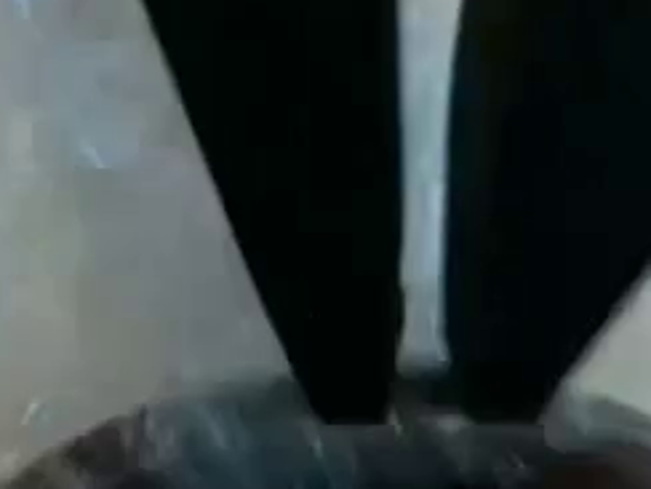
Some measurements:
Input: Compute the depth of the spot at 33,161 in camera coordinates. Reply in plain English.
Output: That's 14.2 centimeters.
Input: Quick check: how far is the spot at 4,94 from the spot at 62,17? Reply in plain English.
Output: Best guess: 1.6 centimeters.
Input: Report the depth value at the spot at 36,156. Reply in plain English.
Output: Somewhere near 14.2 centimeters.
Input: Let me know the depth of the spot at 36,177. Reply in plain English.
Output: 14.3 centimeters.
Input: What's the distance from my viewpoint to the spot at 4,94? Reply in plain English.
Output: 14.2 centimeters, roughly.
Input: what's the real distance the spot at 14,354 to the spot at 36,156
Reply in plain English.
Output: roughly 3.3 centimeters
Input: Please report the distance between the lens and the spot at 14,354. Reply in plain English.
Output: 14.0 centimeters or so.
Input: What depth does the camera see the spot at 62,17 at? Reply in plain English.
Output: The depth is 14.0 centimeters.
